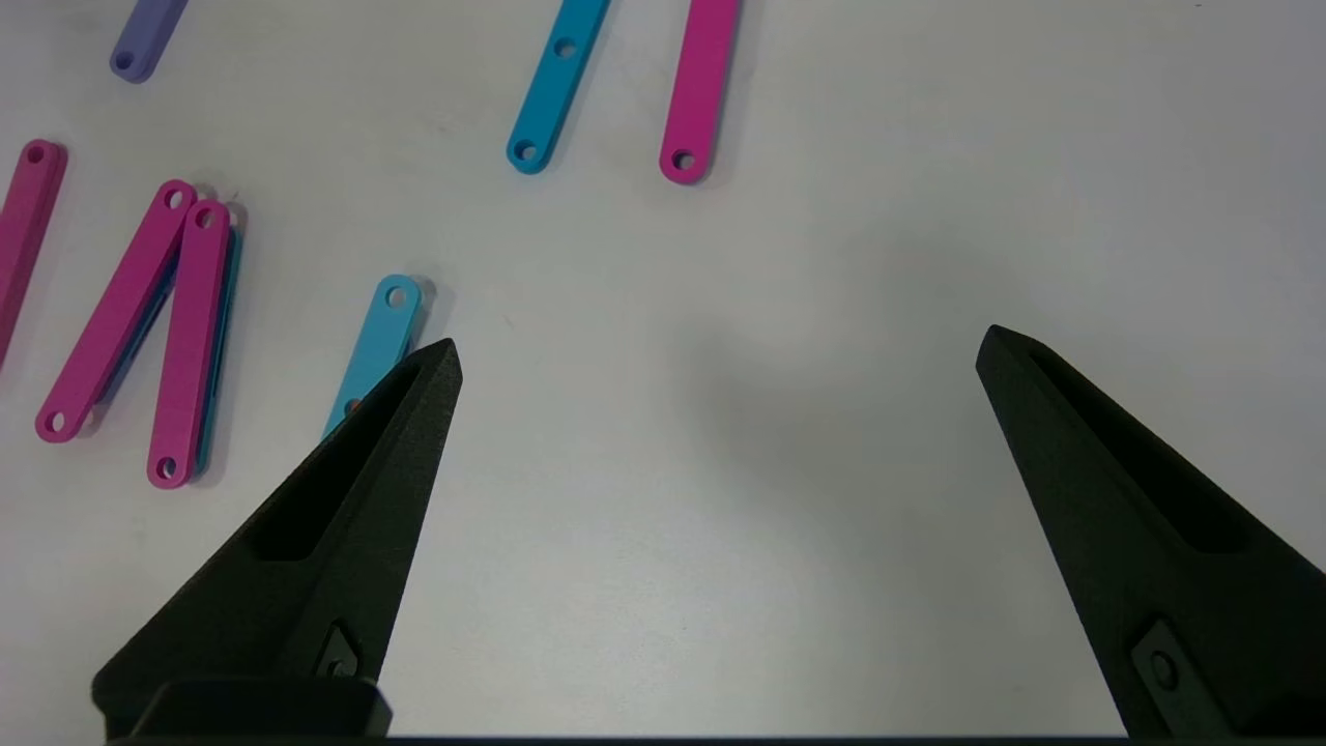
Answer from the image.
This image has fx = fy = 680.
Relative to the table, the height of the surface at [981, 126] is 0 millimetres.
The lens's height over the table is 270 millimetres.
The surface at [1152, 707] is 179 millimetres above the table.
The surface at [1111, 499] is 176 millimetres above the table.
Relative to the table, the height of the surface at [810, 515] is 0 millimetres.
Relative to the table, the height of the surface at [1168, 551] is 185 millimetres.
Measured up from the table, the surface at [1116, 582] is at 175 millimetres.
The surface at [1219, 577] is 188 millimetres above the table.
